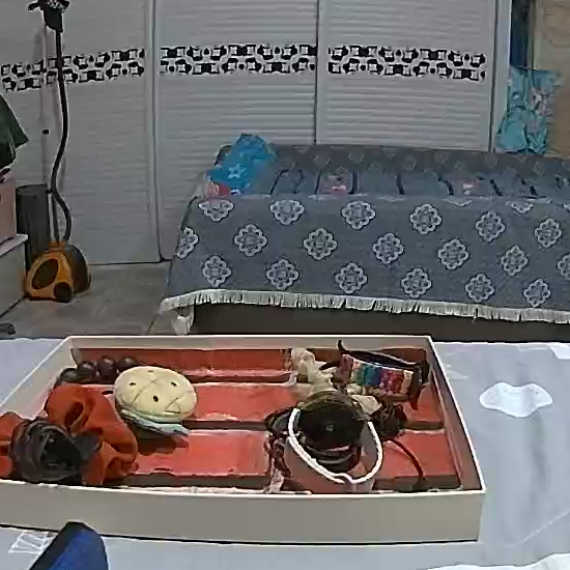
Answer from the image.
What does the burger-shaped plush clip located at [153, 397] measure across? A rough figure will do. 6 centimeters.
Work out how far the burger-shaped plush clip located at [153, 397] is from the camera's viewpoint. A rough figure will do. 45 centimeters.
